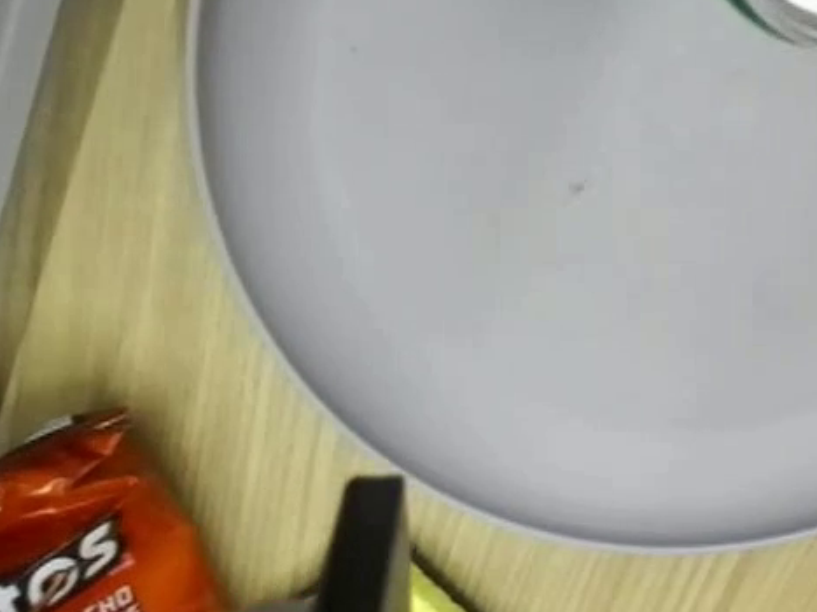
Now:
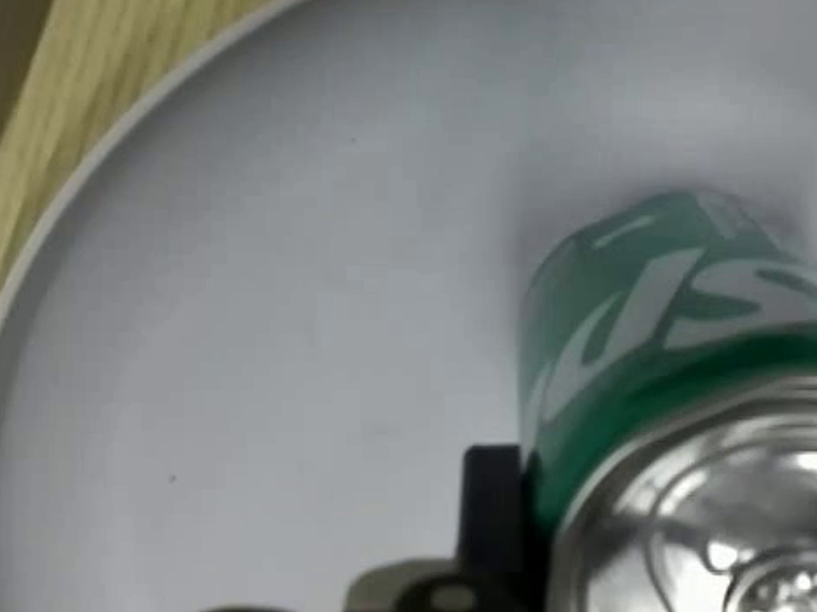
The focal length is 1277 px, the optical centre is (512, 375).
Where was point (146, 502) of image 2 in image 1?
[331, 72]
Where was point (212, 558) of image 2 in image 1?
[387, 119]
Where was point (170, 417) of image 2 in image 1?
out of view
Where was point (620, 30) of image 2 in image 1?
out of view
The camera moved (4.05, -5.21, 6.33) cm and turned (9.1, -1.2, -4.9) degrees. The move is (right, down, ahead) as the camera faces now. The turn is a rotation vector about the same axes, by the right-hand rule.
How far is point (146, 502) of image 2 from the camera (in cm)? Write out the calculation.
In image 1: (331, 72)
Lens distortion: small
With the camera's turn undone = (331, 72) rotated by (-9.1, 1.2, 4.9) degrees = (380, 268)
Shift in x = 380 - 146 = 234 px
Pixels from centre = 380 - 512 = -132 px
Depth = (focal length · move right - pixels from centre · move ahead) / shift = (1277 · 4.05 - (-132) · 6.33) / 234 = (5171.85 - (-835.56)) / 234 = 6007.41 / 234 = 25.7 cm
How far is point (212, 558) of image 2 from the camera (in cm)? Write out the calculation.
In image 1: (387, 119)
Lens distortion: small
With the camera's turn undone = (387, 119) rotated by (-9.1, 1.2, 4.9) degrees = (429, 317)
Shift in y = 317 - 558 = -241 px
Pixels from centre = 317 - 375 = -58 px
Depth = (focal length · move down - pixels from centre · move ahead) / shift = (1277 · (-5.21) - (-58) · 6.33) / (-241) = (-6653.17 - (-367.14)) / (-241) = -6286.03 / (-241) = 26.1 cm
